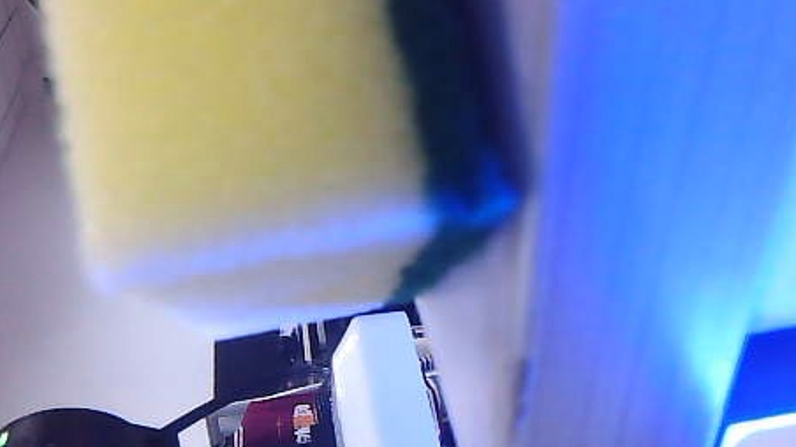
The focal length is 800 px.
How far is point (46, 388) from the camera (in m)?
3.243
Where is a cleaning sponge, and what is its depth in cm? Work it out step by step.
Location: (231, 60)
Opposite edges: (54, 77), (489, 4)
Apparent size = √((489 − 54)² + (77 − 4)²) = 441 px
Physical size ≈ 3.3 cm
Distance = focal length × physical size ÷ apparent size = 800 × 3.3 ÷ 441 = 6.0 cm
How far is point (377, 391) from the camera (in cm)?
29.4
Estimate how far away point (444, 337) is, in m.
0.095
